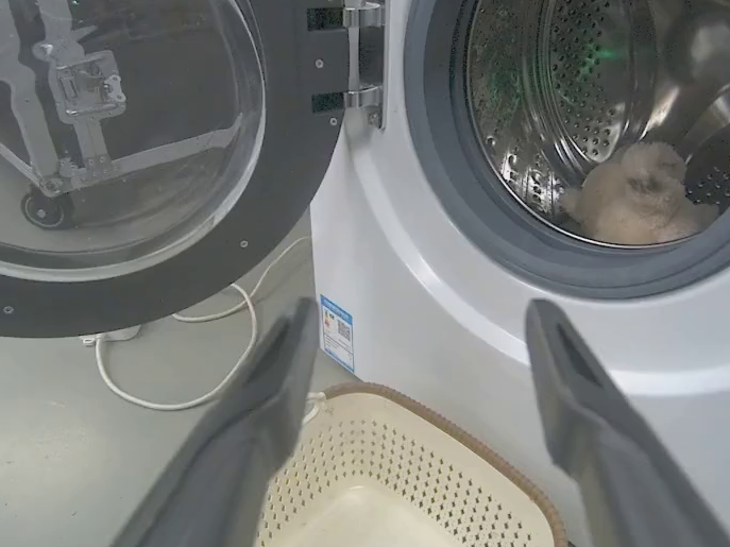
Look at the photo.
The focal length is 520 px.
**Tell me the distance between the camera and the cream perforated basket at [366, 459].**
About 63.5 centimeters

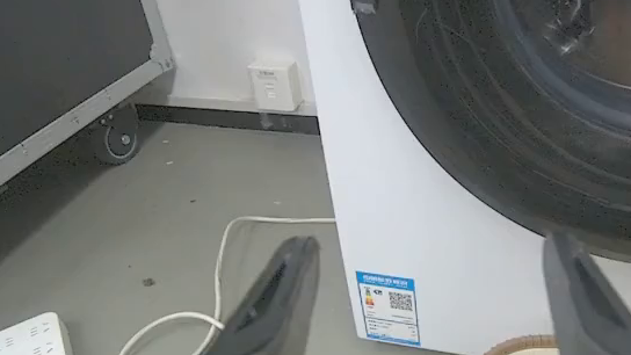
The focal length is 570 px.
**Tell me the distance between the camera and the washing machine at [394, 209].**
About 56.5 centimeters

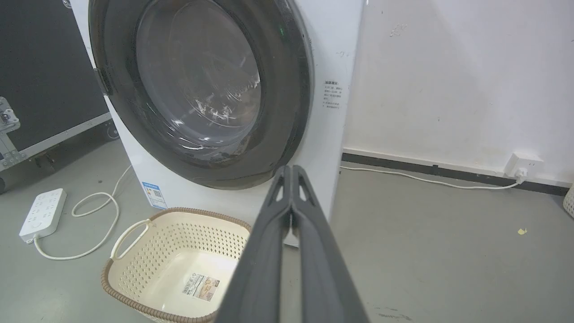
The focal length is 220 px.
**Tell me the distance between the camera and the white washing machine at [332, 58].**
About 34.7 centimeters

